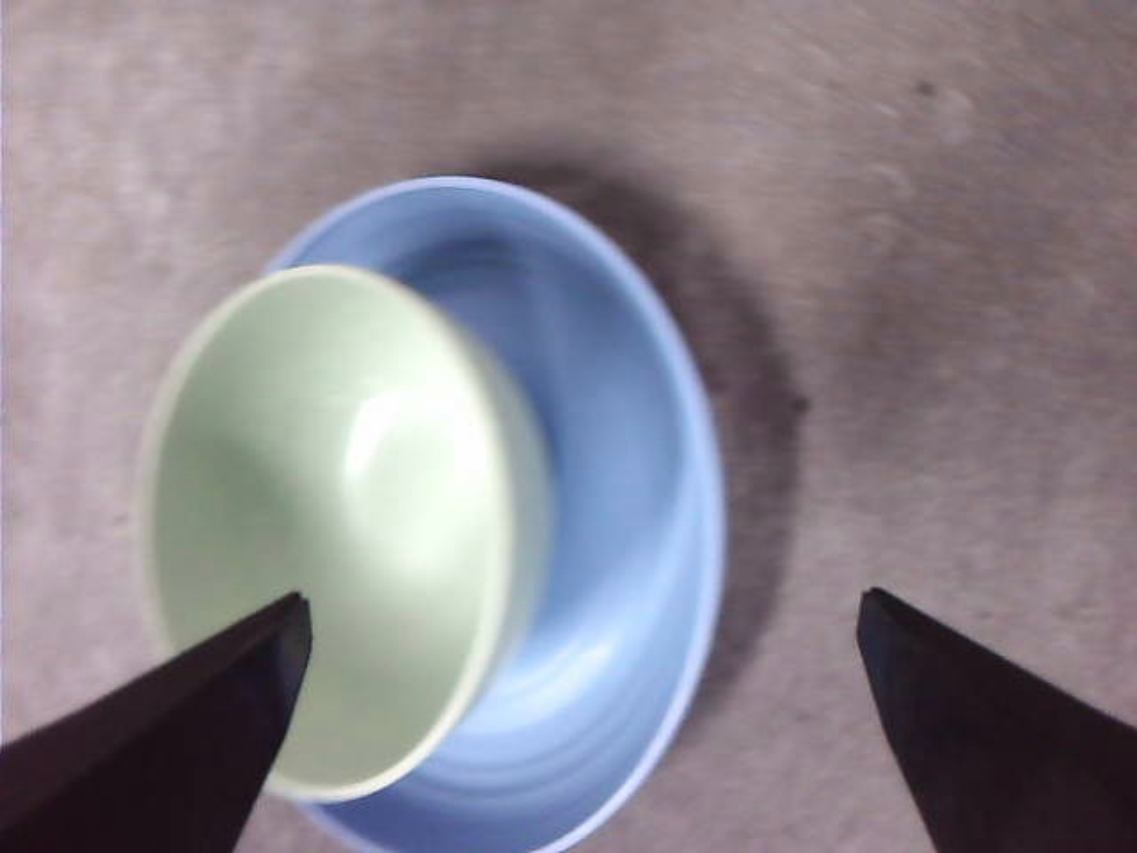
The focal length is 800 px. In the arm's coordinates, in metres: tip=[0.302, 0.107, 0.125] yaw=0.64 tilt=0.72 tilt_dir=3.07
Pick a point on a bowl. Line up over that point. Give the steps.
Bowl: pixel (320, 525)
Spot straight below the gripper: (799, 568)
Offset right in the image ≈ -0.158 m
Offset up in the image ≈ 0.005 m
Image right, in the arm's axes = (cos(yaw), sin(yaw)) = (cos(0.64), sin(0.64)) = (0.802, 0.597)
Image up, in the arm's axes = (-sin(yaw), cos(yaw)) = (-0.597, 0.802)
Move = offset right × image right + offset up × image up = -0.158 × (0.802, 0.597) + 0.005 × (-0.597, 0.802) = (-0.130, -0.090) m
New position = tip + move = (0.302, 0.107) + (-0.130, -0.090) = (0.172, 0.017) m
Distance to move = √((-0.130)² + (-0.090)²) = 0.158 m
Lined up before the move (within 0.02 m)? 0.158 ≥ 0.02, so no
